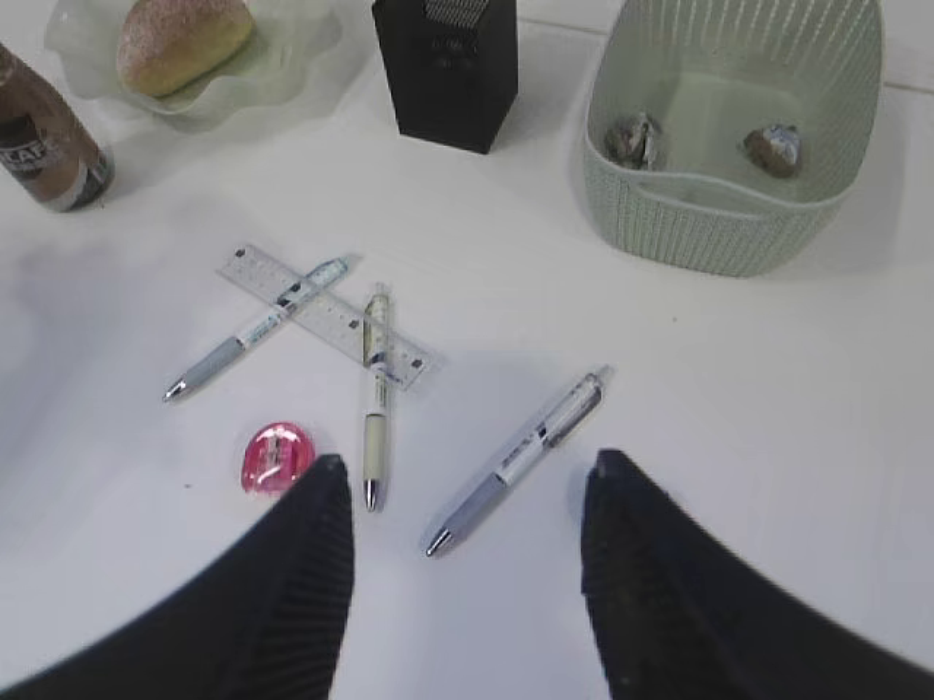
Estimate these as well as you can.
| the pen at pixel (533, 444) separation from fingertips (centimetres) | 28.3 |
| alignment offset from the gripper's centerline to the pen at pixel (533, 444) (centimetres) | right: 4.3 and down: 15.4 |
